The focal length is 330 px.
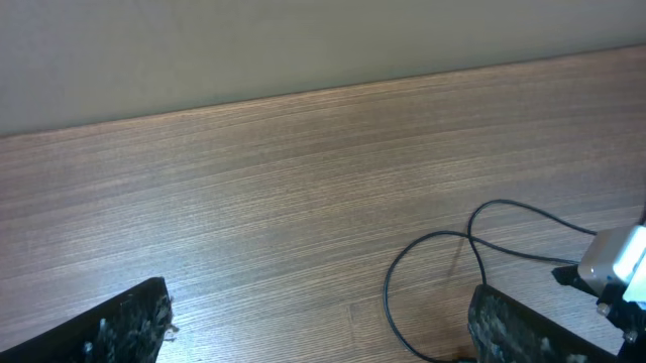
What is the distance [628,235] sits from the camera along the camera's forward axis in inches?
7.33

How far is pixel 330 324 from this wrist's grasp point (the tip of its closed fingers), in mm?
267

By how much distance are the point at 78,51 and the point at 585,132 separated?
2.055ft

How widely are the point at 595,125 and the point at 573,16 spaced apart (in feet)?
0.490

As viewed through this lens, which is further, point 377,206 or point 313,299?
point 377,206

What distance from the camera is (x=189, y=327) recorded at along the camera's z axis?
13.25 inches

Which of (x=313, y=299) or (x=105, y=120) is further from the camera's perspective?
(x=105, y=120)

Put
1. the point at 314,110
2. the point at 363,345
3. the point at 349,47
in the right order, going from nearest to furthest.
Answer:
the point at 363,345
the point at 349,47
the point at 314,110

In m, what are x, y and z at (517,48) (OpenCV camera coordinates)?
(0.282, -0.195, 0.472)

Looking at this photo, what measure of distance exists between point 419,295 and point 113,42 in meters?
0.429

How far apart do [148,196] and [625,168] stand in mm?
594

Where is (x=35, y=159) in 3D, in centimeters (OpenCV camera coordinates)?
(-37.5, -2.9, 42.2)

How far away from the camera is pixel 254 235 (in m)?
0.377

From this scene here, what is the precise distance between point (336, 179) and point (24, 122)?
1.386 ft

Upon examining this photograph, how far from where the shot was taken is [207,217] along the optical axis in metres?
0.387

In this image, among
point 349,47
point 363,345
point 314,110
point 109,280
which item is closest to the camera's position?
point 363,345

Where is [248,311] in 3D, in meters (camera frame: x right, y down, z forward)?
(-0.078, 0.135, 0.343)

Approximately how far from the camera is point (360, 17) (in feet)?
1.250

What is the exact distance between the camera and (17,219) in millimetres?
388

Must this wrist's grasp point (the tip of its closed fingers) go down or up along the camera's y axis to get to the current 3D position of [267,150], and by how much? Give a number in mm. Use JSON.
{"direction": "up", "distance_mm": 74}

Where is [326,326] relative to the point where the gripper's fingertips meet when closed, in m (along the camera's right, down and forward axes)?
(0.004, 0.115, 0.241)

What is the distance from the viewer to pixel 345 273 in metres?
0.358

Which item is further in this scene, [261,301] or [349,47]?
[349,47]

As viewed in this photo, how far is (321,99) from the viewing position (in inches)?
17.95

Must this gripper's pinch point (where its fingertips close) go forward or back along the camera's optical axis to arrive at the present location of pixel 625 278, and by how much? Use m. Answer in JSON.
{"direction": "forward", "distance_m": 0.079}

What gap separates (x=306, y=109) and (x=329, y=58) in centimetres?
7.3

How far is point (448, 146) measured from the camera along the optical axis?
1.386 ft
